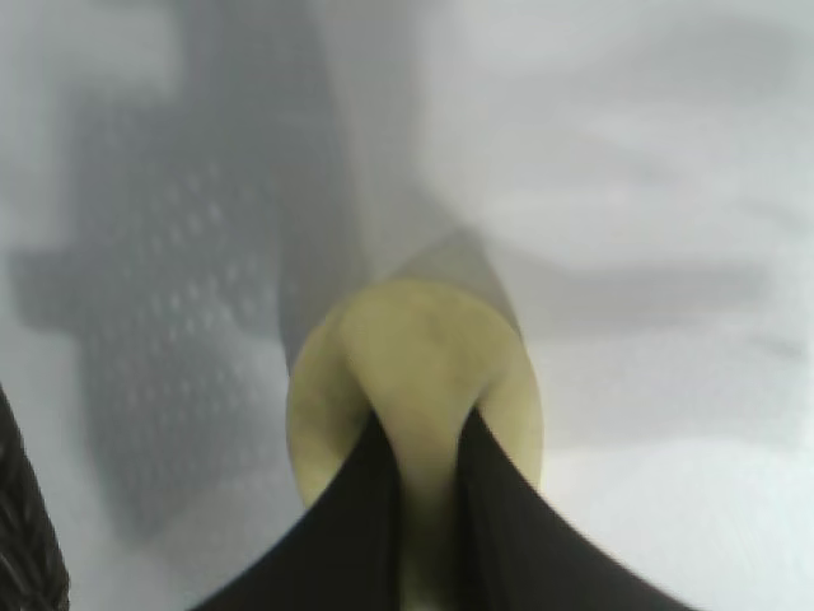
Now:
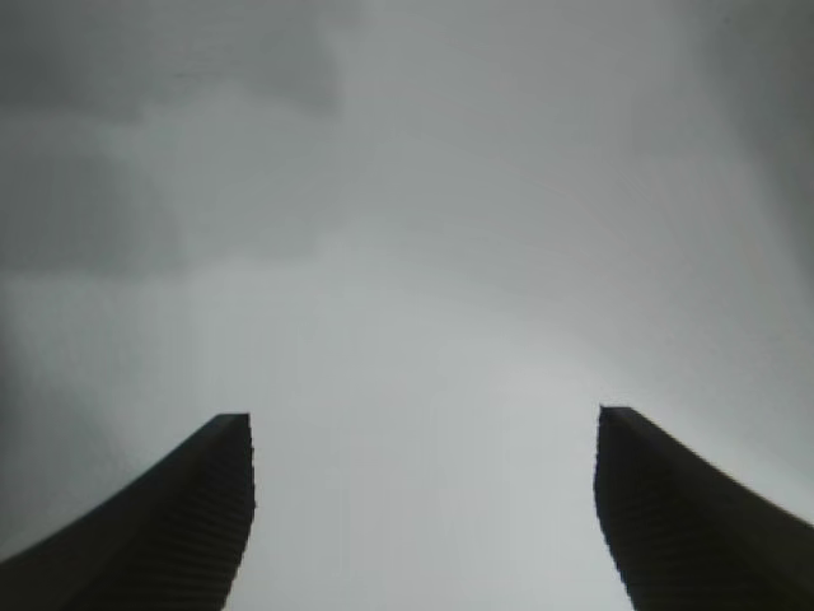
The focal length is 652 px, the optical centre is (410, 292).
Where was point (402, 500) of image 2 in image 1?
out of view
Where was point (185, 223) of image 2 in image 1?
[338, 30]
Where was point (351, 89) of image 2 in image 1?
out of view
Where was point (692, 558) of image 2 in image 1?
on the gripper
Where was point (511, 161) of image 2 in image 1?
out of view
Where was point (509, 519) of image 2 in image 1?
out of view
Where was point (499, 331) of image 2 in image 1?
out of view
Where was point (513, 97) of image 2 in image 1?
out of view
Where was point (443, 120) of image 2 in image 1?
out of view
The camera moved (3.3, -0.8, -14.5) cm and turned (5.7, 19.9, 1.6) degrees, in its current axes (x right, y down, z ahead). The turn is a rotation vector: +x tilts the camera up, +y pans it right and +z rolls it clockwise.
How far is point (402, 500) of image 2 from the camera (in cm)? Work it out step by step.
Match in image 1: out of view, so can't triangulate
Depth by eye: about 29.6 cm
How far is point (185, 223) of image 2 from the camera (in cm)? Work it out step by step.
Match in image 1: (338, 30)
Lens distortion: small
Without the rotation = (338, 30) rotated by (-5.7, -19.9, -1.6) degrees = (89, 85)
Shift in y = 85 - 223 = -138 px
Pixels from centre = 85 - 292 = -207 px
Depth = (focal length * move down - pixels from centre * move ahead) / shift = (652 * (-0.8) - (-207) * (-14.5)) / (-138) = (-521.6 - 3001.5) / (-138) = -3523.1 / (-138) = 25.5 cm
